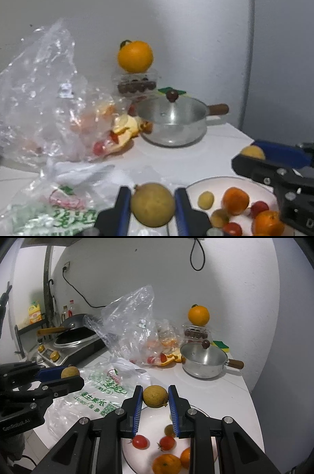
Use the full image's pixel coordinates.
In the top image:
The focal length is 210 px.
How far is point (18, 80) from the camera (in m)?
0.28
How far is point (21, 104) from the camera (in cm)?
29.3
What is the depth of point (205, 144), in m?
0.45
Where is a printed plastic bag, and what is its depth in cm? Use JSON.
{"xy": [57, 215], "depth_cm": 28.5}
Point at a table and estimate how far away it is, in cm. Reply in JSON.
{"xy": [187, 167], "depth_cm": 38.5}
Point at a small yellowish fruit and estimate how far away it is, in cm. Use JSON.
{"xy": [206, 199], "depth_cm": 28.1}
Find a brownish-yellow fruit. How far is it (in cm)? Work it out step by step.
Location: (153, 205)
Edges: (152, 182), (152, 228)
Size in the image = 228 - 182 = 46 px
Actual size ≈ 2.5 cm
Depth = focal length × actual size / size in the image = 210 × 2.5 / 46 = 11.4 cm
